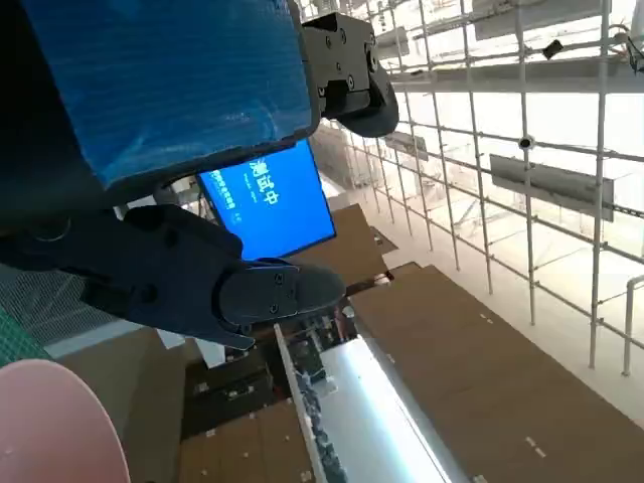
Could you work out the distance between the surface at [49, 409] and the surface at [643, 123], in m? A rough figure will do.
3.05 m.
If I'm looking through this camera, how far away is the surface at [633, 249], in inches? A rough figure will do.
104 in.
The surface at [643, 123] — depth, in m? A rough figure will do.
2.32 m.
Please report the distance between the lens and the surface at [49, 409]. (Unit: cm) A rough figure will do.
32 cm.
